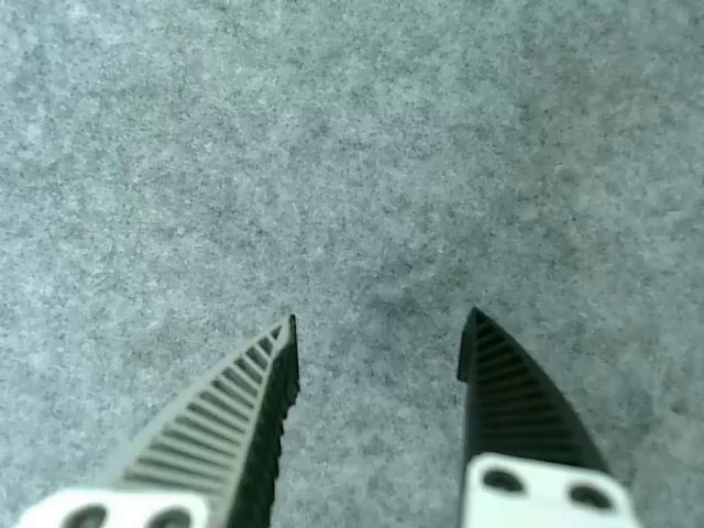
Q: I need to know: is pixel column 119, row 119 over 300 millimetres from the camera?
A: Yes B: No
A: B: No
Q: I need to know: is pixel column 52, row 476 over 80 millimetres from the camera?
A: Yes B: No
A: A: Yes
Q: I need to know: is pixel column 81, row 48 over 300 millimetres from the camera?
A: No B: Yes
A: A: No
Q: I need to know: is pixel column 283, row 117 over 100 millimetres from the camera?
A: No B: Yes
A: B: Yes
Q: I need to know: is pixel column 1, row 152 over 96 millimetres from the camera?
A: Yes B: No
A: A: Yes
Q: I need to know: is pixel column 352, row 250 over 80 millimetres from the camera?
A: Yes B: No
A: A: Yes
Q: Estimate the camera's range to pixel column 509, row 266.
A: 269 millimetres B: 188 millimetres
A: B: 188 millimetres
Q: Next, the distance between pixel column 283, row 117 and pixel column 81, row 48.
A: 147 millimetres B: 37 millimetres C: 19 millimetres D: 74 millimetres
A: D: 74 millimetres
